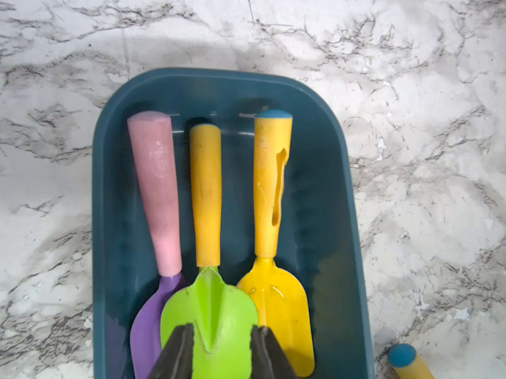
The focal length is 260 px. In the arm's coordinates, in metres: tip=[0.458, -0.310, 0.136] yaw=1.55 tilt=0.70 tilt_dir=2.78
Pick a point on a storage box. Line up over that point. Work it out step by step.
Storage box: pixel (336, 236)
Going straight down, the gripper lands at: (185, 294)
Error right in the picture ≈ 0.103 m
Error up in the picture ≈ 0.037 m
Picture right, in the arm's axes = (cos(yaw), sin(yaw)) = (cos(1.55), sin(1.55)) = (0.021, 1.000)
Picture up, in the arm's axes = (-sin(yaw), cos(yaw)) = (-1.000, 0.021)
Move = error right * picture right + error up * picture up = 0.103 * (0.021, 1.000) + 0.037 * (-1.000, 0.021) = (-0.035, 0.104) m
New position = tip + move = (0.458, -0.310) + (-0.035, 0.104) = (0.423, -0.206) m
Length of the move = sqrt((-0.035)^2 + 0.104^2) = 0.110 m
Lined up before moving (within 0.02 m)? 0.110 >= 0.02, so no
